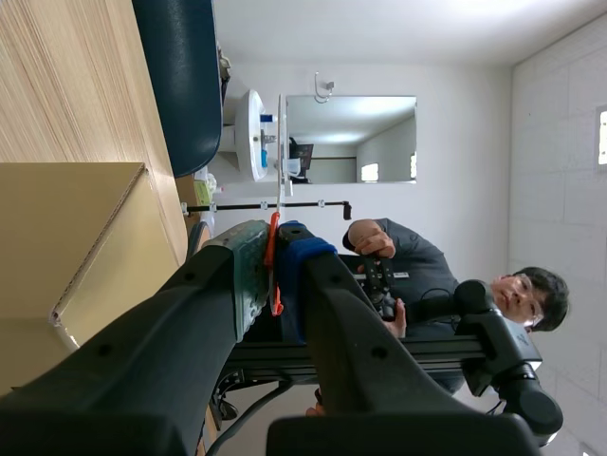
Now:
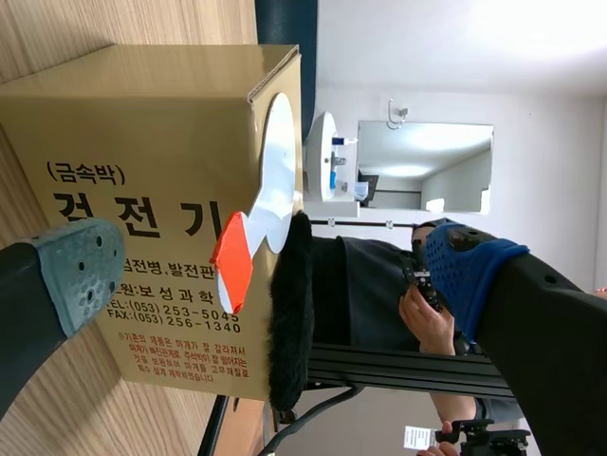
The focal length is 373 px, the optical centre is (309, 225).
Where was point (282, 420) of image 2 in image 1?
[224, 417]
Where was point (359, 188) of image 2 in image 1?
[292, 165]
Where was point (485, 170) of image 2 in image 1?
[412, 136]
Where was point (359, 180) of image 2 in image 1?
[292, 154]
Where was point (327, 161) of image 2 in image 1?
[257, 139]
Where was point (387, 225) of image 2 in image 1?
[319, 204]
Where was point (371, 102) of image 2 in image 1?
[296, 75]
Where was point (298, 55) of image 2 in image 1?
[144, 176]
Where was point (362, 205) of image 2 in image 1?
[296, 182]
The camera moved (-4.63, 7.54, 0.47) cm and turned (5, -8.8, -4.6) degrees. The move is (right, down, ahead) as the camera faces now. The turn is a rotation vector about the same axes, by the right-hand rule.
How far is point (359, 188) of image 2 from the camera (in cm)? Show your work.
Same point in image 1: (292, 165)
Lens distortion: small
Corrected for the turn = (292, 165) rotated by (-5, 8.8, 4.6) degrees = (353, 199)
Parallax in y = 199 − 188 = 11 px
Pixels from centre = 199 − 225 = -26 px
Depth = (focal length × move down − pixels from centre × move ahead) ÷ parallax = (373 × 7.54 − (-26) × 0.47) ÷ 11 = (2812.42 − (-12.22)) ÷ 11 = 2824.64 ÷ 11 = 256.8 cm
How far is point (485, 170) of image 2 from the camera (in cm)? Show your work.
Same point in image 1: (412, 136)
Lens distortion: small
Corrected for the turn = (412, 136) rotated by (-5, 8.8, 4.6) degrees = (481, 177)
Parallax in y = 177 − 170 = 7 px, too small to triangulate
Estimated depth ≈ 252.6 cm
